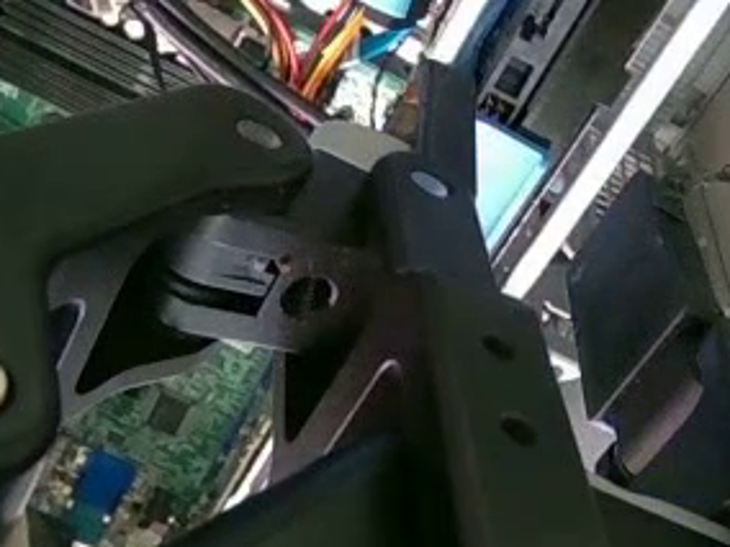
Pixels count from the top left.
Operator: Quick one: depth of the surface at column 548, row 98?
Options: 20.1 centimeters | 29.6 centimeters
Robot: 20.1 centimeters
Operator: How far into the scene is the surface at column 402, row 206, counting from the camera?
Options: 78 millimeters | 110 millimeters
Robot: 110 millimeters
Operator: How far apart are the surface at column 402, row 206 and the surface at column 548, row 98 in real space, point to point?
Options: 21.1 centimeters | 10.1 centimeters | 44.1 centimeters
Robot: 10.1 centimeters
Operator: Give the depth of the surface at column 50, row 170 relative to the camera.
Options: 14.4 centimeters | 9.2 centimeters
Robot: 9.2 centimeters
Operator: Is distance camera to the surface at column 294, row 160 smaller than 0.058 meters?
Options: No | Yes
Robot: No
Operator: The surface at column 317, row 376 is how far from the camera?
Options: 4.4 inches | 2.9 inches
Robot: 4.4 inches
